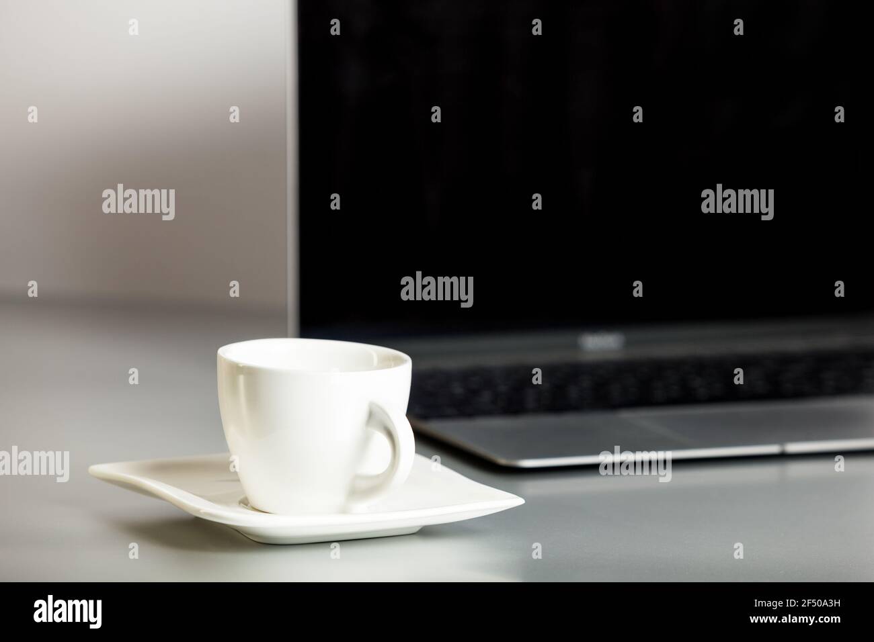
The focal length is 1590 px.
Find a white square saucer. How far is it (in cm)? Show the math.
Location: (375, 520)
Edges: (88, 471), (522, 502)
Span in the image = √((522 - 88)² + (502 - 471)²) = 435 px
Real span ≈ 16.4 cm
Depth = focal length × real span / span in the image = 1590 × 16.4 / 435 = 59.9 cm
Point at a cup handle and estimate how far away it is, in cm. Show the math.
Location: (399, 454)
Edges: (373, 499), (399, 410)
Span in the image = √((399 - 373)² + (499 - 410)²) = 93 px
Real span ≈ 3.4 cm
Depth = focal length × real span / span in the image = 1590 × 3.4 / 93 = 58.1 cm
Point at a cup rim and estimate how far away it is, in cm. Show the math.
Location: (302, 340)
Edges: (216, 352), (411, 359)
Span in the image = √((411 - 216)² + (359 - 352)²) = 195 px
Real span ≈ 7.4 cm
Depth = focal length × real span / span in the image = 1590 × 7.4 / 195 = 60.3 cm
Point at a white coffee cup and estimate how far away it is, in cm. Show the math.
Location: (315, 421)
Edges: (219, 395), (413, 449)
Span in the image = √((413 - 219)² + (449 - 395)²) = 201 px
Real span ≈ 7.4 cm
Depth = focal length × real span / span in the image = 1590 × 7.4 / 201 = 58.5 cm
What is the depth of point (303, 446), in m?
0.576
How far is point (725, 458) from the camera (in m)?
0.730
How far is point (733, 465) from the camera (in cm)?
72.0
